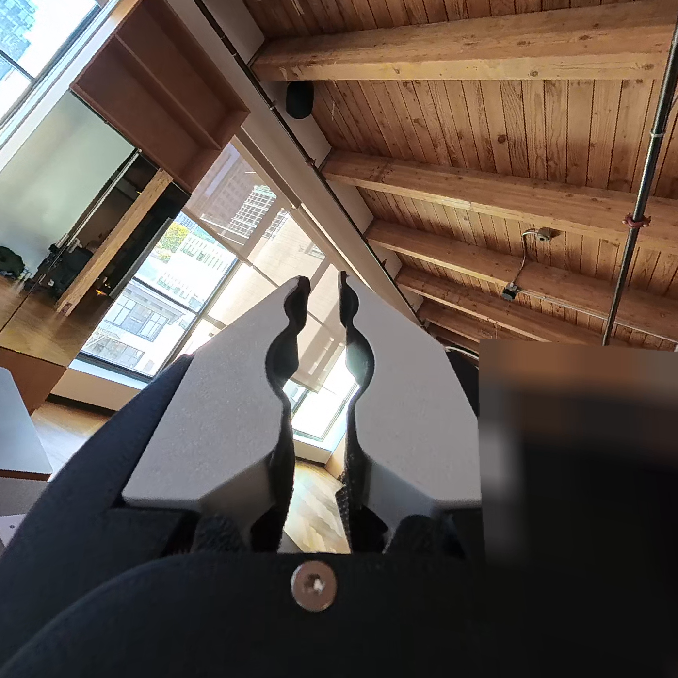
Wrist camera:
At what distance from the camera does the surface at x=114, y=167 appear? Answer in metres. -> 2.459 m.
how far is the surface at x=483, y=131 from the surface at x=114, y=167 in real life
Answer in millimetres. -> Roughly 2561 mm in a straight line.
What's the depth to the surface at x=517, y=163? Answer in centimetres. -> 286.4 cm.
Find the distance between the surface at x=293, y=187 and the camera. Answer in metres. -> Its depth is about 3.951 m.
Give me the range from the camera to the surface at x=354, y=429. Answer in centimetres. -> Close to 7.7 cm.
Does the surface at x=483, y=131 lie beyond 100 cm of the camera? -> Yes
